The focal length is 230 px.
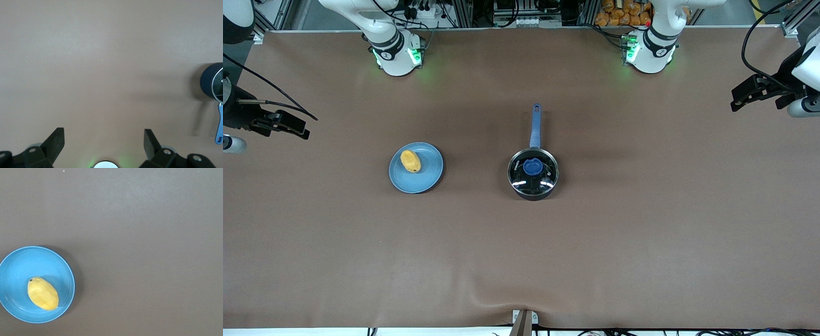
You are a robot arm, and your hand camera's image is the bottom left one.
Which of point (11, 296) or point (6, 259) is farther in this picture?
point (11, 296)

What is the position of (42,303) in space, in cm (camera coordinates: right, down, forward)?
(-16.2, 12.0, 51.9)

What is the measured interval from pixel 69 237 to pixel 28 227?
0.336 ft

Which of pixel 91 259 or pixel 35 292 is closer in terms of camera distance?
pixel 35 292

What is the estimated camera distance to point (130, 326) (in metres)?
0.602

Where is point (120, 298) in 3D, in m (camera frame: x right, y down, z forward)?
(0.023, 0.121, 0.588)

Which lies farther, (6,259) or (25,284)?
(25,284)

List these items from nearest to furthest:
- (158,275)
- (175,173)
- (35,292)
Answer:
(35,292), (175,173), (158,275)

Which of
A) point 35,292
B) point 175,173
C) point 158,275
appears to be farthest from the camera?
point 158,275

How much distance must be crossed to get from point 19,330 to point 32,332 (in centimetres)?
3.4

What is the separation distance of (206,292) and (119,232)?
269mm

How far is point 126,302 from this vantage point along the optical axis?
59.0 centimetres

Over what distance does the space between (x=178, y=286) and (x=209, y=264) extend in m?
0.092

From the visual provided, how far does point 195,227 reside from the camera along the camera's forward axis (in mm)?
571

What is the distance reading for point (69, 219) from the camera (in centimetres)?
54.7

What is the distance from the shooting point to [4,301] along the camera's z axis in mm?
549

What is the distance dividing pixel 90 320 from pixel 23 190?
0.364 m

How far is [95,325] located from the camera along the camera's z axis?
23.45 inches

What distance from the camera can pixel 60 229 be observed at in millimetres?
549

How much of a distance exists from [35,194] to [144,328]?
1.428 ft

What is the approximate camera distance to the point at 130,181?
0.543 metres

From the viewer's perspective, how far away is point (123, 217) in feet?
1.822

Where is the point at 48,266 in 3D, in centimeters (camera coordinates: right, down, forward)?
(-15.9, 3.8, 55.8)
